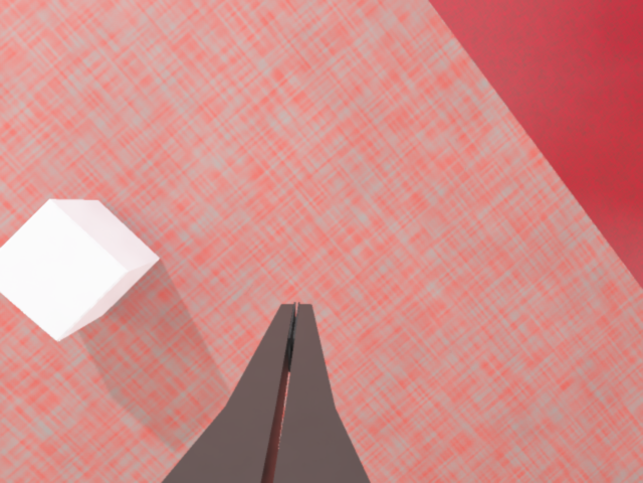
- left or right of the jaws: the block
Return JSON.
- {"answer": "left"}
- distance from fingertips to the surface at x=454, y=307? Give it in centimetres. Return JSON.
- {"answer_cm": 19.4}
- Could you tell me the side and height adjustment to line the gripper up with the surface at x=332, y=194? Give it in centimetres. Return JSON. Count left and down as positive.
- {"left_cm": -1.5, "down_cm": -1.5}
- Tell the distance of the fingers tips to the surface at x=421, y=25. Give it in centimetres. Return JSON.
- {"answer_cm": 24.2}
